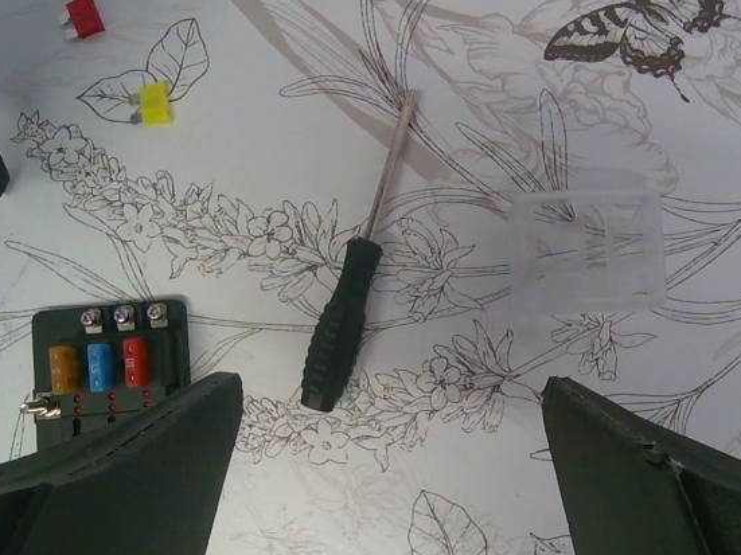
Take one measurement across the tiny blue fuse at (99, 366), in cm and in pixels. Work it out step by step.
Real size ≈ 1.9 cm
Endpoints: (98, 345), (102, 391)
Size in the image = sqrt((102 - 98)^2 + (391 - 345)^2) = 46 px
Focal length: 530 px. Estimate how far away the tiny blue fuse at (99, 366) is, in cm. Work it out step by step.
Distance from the camera = focal length * real size / size in the image = 530 * 1.9 / 46 = 21.9 cm
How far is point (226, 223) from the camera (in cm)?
24.0
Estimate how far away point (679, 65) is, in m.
0.233
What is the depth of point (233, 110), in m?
0.242
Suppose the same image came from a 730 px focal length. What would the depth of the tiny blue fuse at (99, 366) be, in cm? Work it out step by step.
Distance from the camera = focal length * real size / size in the image = 730 * 1.9 / 46 = 30.2 cm
